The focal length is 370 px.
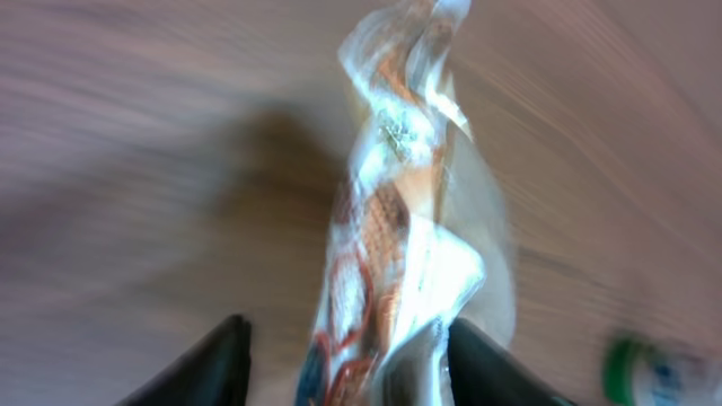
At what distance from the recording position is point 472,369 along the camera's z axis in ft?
0.248

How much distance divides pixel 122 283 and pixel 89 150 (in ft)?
0.202

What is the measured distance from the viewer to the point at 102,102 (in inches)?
6.51

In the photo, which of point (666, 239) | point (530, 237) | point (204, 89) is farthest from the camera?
point (666, 239)

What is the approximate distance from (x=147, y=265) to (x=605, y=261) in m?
0.370

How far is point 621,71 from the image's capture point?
0.370 metres

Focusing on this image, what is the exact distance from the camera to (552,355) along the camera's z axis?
296mm

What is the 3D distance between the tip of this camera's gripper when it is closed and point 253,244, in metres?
0.113

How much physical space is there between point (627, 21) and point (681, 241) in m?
0.248

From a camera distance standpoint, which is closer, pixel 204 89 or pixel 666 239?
pixel 204 89

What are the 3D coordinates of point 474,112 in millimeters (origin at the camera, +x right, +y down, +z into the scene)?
(87, -67, 272)

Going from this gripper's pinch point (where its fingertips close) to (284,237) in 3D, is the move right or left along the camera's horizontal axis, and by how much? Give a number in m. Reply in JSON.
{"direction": "left", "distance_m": 0.040}

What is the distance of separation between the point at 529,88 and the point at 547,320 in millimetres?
192

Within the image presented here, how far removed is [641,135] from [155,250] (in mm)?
454

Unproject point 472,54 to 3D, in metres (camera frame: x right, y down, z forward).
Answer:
(0.086, -0.111, 0.274)

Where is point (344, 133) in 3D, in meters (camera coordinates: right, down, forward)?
(-0.008, -0.041, 0.222)

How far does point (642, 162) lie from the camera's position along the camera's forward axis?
0.378 m

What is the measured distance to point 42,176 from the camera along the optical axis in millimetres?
154

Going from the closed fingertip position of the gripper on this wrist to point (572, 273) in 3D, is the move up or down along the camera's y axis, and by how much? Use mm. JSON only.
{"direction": "down", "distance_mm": 27}

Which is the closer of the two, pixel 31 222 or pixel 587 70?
pixel 31 222

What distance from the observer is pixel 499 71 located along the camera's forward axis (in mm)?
287

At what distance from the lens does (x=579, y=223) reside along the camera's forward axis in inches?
12.71

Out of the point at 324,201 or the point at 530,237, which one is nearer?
the point at 324,201

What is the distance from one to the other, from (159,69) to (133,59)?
0.011 m

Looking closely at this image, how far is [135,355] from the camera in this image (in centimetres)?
16.6

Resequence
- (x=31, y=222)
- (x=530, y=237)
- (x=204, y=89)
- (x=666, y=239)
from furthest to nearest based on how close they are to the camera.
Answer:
(x=666, y=239) > (x=530, y=237) > (x=204, y=89) > (x=31, y=222)

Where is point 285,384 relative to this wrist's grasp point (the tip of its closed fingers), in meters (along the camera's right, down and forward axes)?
(-0.038, 0.063, 0.101)
